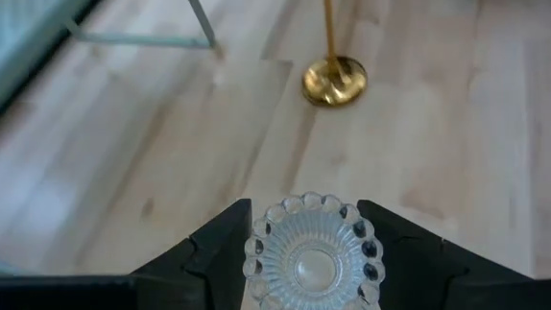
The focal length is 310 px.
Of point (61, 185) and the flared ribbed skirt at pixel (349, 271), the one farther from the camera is point (61, 185).
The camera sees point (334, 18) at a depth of 16.0 in.
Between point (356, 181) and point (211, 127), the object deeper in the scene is point (211, 127).
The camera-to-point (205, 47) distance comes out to 16.2 in.
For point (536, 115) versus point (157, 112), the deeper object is point (157, 112).
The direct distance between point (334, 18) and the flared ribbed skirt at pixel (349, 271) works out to 15.0 in.
